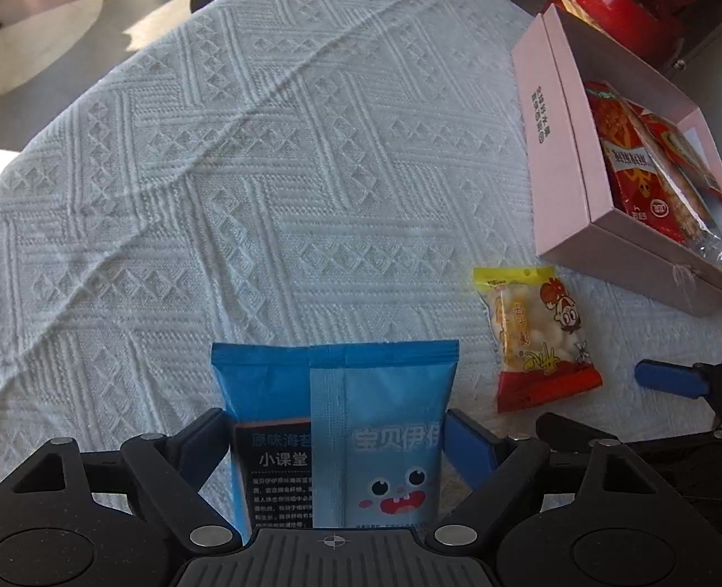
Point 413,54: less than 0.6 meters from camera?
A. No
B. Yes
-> B
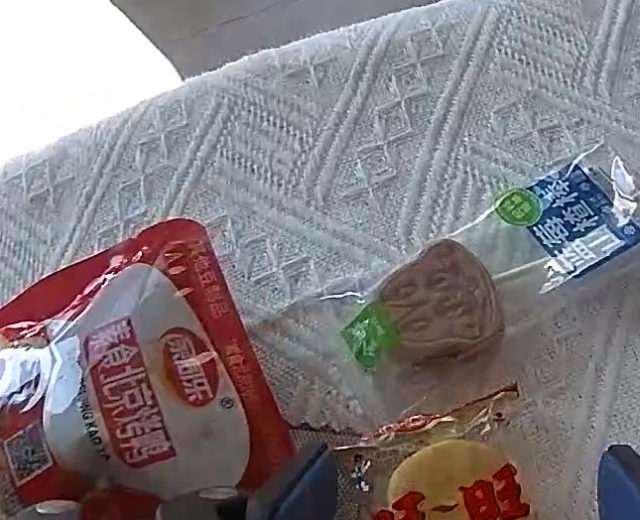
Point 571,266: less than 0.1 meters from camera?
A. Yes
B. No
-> B
